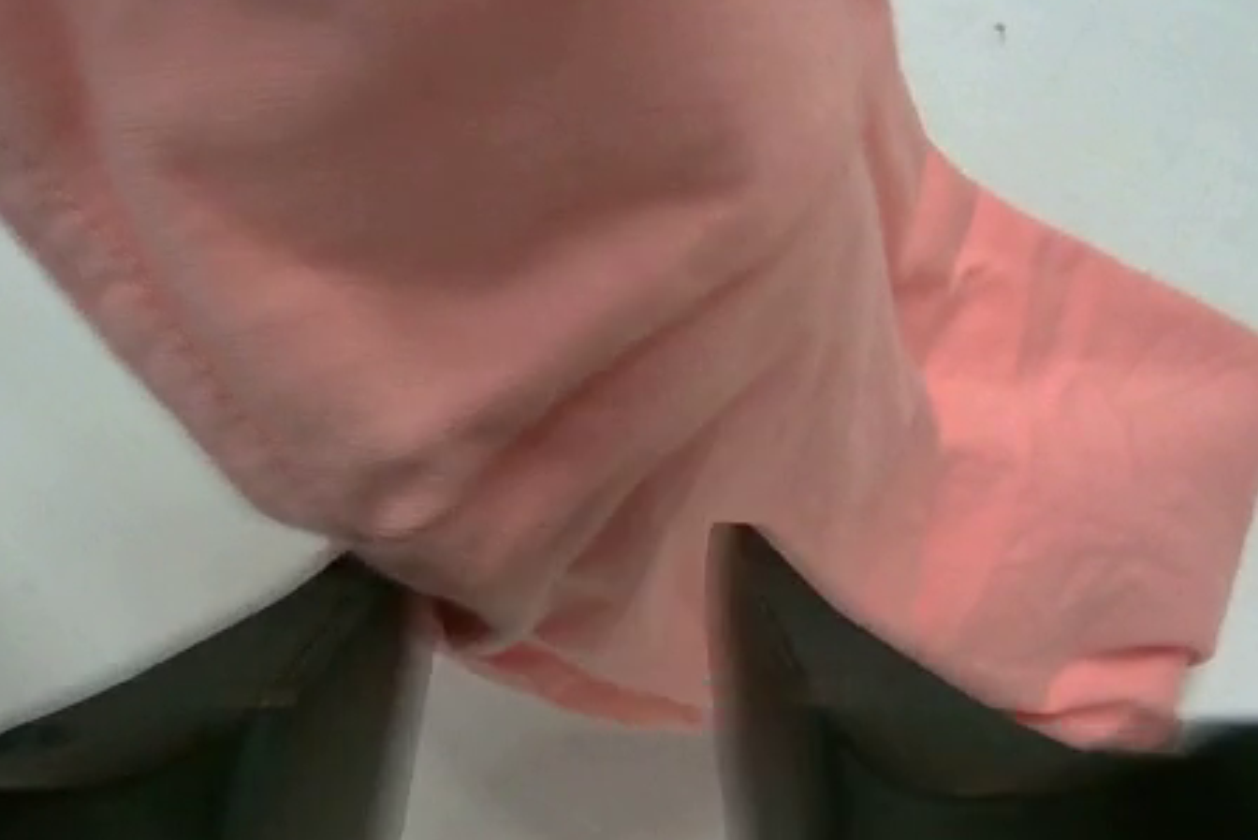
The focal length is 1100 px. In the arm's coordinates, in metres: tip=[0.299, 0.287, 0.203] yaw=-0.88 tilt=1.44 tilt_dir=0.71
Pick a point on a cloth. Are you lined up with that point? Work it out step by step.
Cloth: pixel (433, 94)
Where the gripper would land if lowered straight down: (566, 554)
Offset right in the picture ≈ -0.004 m
Offset up in the picture ≈ 0.019 m
Picture right, in the arm's axes = (cos(yaw), sin(yaw)) = (cos(-0.88), sin(-0.88)) = (0.637, -0.771)
Picture up, in the arm's axes = (-sin(yaw), cos(yaw)) = (0.771, 0.637)
Move = offset right × picture right + offset up × picture up = -0.004 × (0.637, -0.771) + 0.019 × (0.771, 0.637) = (0.012, 0.015) m
Goal = tip + move = (0.299, 0.287) + (0.012, 0.015) = (0.311, 0.302) m
Length of the move = √(0.012² + 0.015²) = 0.019 m
Lined up (within 0.02 m)? 0.019 < 0.02, so yes
